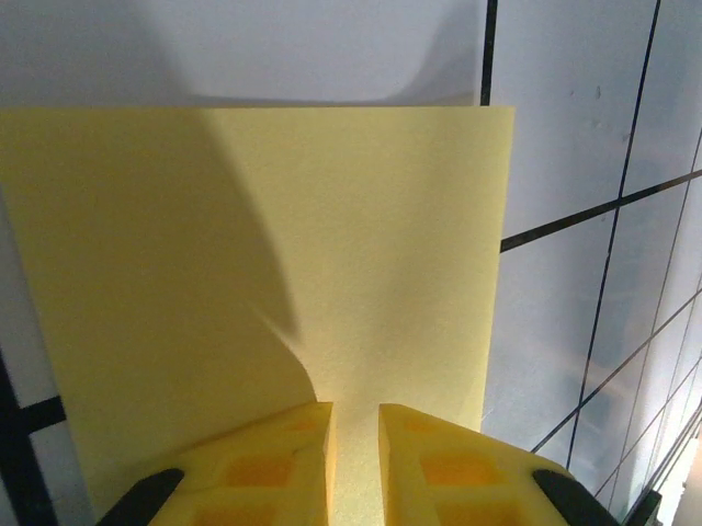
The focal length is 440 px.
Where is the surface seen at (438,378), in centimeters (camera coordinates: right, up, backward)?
(2.4, -3.0, -11.7)

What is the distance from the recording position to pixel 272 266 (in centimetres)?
7.4

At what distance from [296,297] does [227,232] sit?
19 mm

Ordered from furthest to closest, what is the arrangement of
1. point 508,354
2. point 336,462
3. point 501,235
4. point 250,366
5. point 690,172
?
point 690,172 → point 508,354 → point 501,235 → point 336,462 → point 250,366

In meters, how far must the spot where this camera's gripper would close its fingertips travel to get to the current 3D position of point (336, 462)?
0.012

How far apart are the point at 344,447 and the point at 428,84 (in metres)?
0.081

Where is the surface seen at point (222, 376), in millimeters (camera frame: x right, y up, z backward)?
(-21, -19, -73)

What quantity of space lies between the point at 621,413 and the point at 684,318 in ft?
0.361

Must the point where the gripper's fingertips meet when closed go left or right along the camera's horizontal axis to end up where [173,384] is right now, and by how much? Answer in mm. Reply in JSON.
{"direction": "left", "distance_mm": 29}

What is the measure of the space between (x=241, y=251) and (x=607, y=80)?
0.445 ft

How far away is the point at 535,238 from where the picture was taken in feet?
0.444

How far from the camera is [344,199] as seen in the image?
0.081 metres

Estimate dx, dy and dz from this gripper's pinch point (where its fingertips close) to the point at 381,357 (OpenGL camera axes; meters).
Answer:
(0.006, 0.013, -0.005)

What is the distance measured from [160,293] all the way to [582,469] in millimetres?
264

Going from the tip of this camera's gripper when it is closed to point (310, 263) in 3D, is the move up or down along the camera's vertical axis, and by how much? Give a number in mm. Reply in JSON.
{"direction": "up", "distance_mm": 35}

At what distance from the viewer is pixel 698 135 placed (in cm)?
22.4

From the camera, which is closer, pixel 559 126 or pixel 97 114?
pixel 97 114

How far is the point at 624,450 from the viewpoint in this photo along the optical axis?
30.1cm

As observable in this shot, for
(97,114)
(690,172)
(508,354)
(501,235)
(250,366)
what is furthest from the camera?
(690,172)

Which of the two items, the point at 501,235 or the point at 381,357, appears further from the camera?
the point at 501,235

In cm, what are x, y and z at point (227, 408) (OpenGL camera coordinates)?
(-2.1, -2.5, -7.5)

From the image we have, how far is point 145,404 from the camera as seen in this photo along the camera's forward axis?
6.6 cm

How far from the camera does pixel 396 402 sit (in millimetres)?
107

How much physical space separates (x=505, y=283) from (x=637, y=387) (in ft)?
0.716

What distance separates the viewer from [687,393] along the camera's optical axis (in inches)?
16.72

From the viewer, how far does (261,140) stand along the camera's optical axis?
0.067 meters

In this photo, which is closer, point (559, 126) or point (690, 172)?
point (559, 126)
